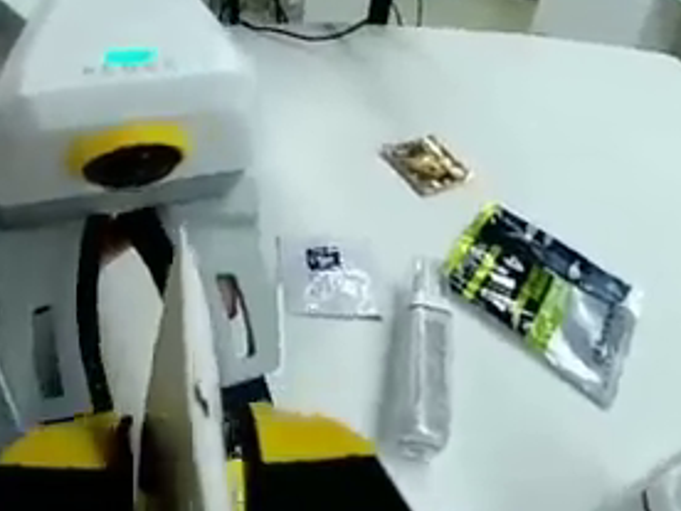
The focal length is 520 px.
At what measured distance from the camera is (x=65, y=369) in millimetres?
128

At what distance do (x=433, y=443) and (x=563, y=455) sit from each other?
10.2 cm

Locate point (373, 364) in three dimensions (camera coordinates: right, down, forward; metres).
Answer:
(0.021, 0.062, 0.295)

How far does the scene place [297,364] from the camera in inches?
11.15

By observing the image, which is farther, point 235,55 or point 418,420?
point 418,420

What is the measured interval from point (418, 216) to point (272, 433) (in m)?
0.30

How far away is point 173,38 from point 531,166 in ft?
1.45

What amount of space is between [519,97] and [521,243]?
0.26 m

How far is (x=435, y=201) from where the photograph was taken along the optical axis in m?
0.41

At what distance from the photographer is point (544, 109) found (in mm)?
568

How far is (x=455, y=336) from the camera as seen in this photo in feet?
1.05

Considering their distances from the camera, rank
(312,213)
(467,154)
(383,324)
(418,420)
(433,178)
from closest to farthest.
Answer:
1. (418,420)
2. (383,324)
3. (312,213)
4. (433,178)
5. (467,154)

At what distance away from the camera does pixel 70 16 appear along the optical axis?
0.281ft

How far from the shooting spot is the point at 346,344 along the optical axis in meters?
0.30

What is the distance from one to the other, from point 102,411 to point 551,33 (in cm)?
320.2

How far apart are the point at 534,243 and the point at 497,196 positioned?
0.194 ft

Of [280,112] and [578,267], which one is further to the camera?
[280,112]

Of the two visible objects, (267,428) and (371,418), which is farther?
(371,418)

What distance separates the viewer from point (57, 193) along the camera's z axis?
0.362 feet

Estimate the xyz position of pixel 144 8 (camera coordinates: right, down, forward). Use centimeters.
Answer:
(-3.9, -5.2, 9.4)

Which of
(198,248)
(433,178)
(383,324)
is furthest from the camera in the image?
(433,178)

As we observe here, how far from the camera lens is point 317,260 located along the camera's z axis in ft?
1.10

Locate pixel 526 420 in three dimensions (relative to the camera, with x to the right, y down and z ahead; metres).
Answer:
(0.116, 0.099, 0.288)
